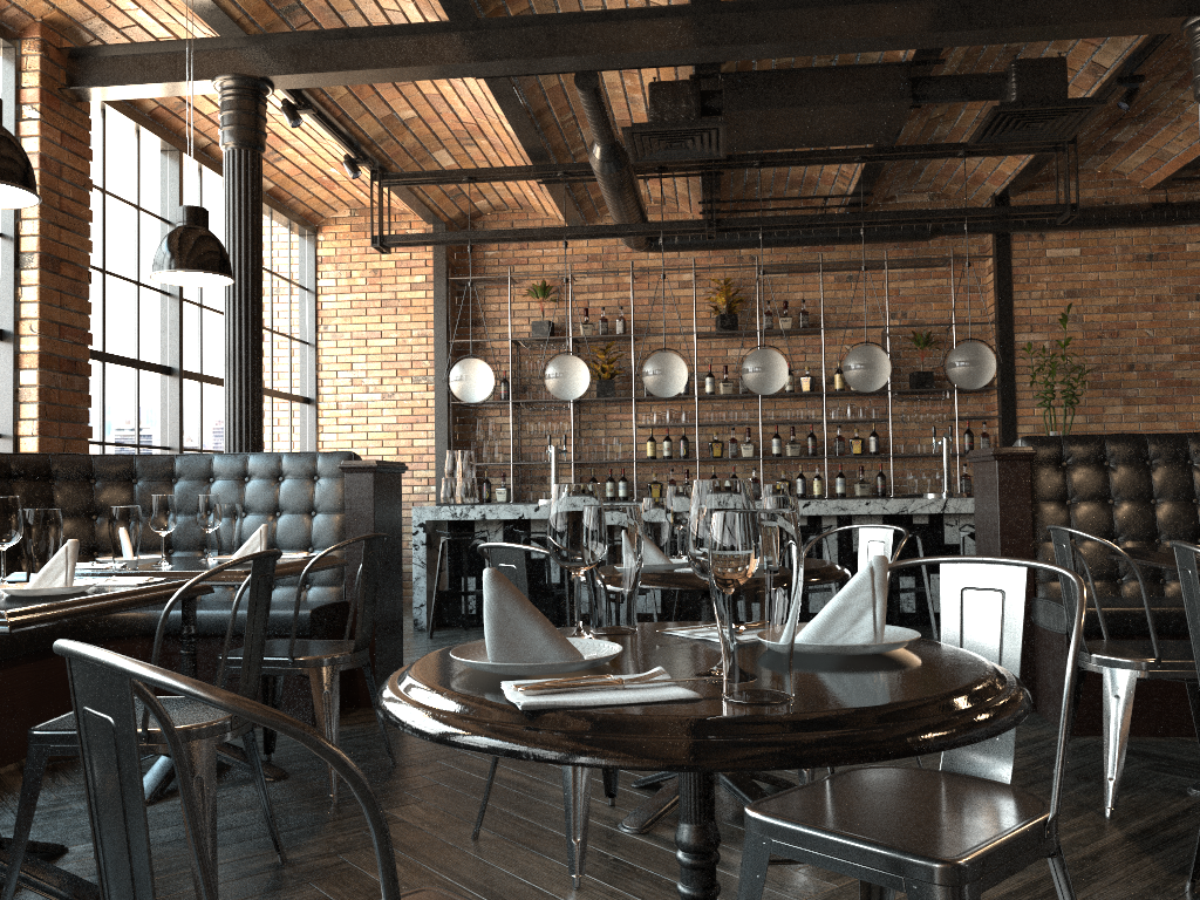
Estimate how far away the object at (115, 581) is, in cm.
287.2
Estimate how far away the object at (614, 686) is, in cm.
120.4
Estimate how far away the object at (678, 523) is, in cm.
338.6
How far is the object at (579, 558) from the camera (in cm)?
159.1
